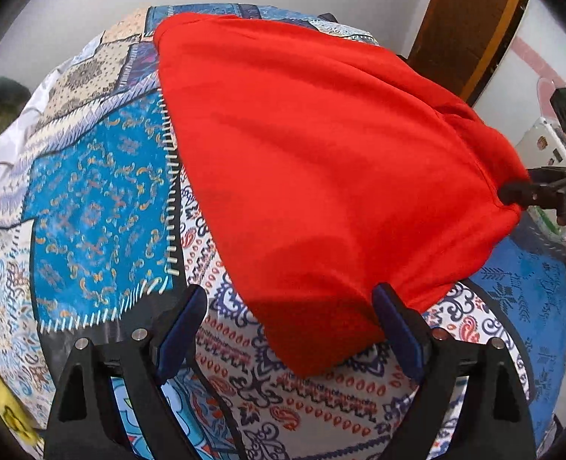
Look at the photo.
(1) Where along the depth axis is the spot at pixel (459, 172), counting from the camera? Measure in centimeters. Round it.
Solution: Its depth is about 13 cm.
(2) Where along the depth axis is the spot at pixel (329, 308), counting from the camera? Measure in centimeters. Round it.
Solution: Its depth is about 10 cm.
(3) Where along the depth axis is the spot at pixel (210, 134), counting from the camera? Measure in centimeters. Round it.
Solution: Its depth is about 14 cm.
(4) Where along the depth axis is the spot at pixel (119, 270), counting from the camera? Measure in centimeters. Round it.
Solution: Its depth is about 18 cm.
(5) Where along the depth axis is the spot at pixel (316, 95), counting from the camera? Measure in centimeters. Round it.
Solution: Its depth is about 16 cm.
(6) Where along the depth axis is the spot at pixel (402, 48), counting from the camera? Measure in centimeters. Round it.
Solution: Its depth is about 145 cm.
